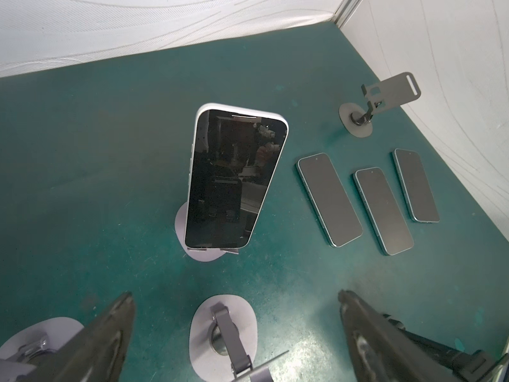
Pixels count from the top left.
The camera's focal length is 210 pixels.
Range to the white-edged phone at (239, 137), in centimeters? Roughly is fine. 16 centimeters
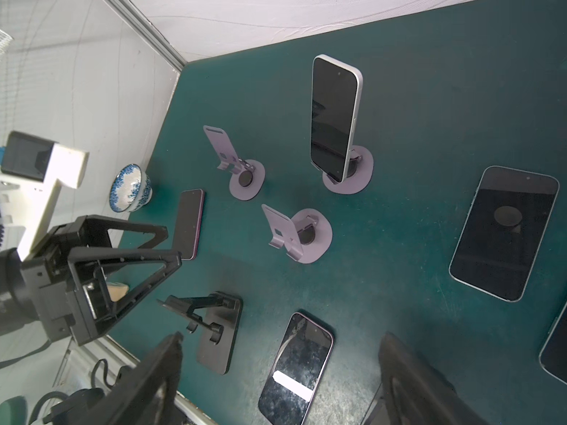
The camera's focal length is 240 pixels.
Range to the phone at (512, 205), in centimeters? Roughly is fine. 30 centimeters
